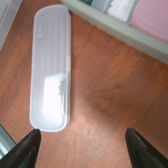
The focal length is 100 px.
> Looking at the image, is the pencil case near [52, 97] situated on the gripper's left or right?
Left
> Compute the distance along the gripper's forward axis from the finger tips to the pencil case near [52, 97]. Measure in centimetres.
~8.4 centimeters
